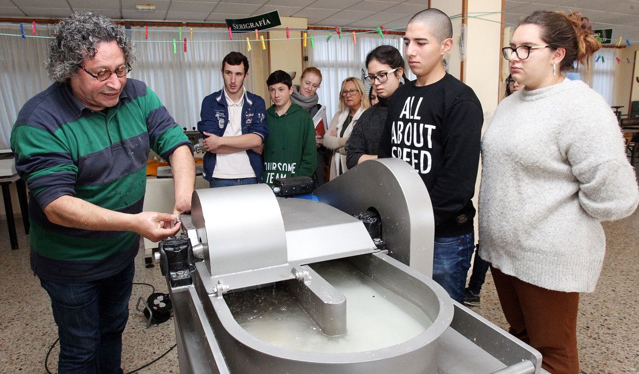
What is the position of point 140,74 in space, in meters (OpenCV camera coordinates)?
(-2.42, -1.52, 5.73)

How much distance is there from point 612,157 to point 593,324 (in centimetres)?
158

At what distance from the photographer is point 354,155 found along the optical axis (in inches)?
76.8

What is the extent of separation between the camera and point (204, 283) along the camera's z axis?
28.3 inches

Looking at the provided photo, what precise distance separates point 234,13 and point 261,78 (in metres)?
1.07

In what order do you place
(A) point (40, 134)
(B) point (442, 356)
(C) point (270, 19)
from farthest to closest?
(C) point (270, 19), (A) point (40, 134), (B) point (442, 356)

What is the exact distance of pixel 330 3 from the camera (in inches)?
205

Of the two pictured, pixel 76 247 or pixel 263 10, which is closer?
pixel 76 247

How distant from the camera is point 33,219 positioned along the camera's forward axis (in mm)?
1252

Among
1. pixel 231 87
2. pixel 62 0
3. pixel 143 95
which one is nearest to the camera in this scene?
pixel 143 95

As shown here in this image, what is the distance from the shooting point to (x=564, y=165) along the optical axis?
1093 millimetres

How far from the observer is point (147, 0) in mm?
4680

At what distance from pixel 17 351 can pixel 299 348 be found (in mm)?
2081

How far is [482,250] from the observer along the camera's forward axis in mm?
1323

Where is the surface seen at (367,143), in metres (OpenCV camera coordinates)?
(0.23, -0.21, 2.06)

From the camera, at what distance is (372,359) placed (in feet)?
1.78

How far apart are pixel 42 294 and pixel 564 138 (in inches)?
119

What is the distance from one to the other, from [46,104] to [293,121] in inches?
67.8

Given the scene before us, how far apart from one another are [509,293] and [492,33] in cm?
186

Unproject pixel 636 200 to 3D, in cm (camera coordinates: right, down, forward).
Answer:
(79, 3, 106)

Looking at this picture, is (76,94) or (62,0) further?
(62,0)

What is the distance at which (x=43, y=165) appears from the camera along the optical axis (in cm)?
102

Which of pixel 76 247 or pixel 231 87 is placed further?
pixel 231 87
